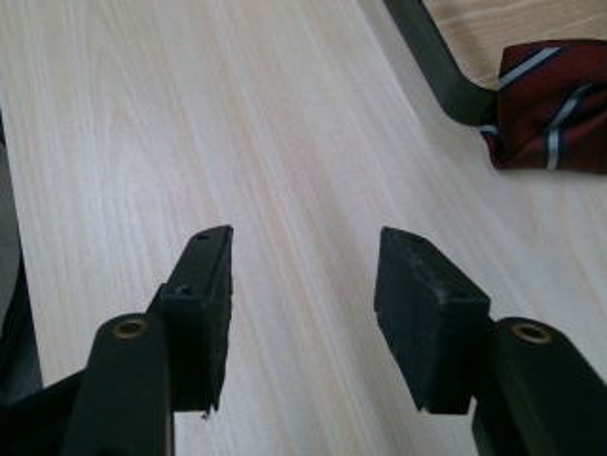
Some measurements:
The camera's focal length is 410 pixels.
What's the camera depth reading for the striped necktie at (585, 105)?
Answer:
180 mm
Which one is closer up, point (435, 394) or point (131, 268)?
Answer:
point (435, 394)
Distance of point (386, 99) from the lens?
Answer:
217 mm
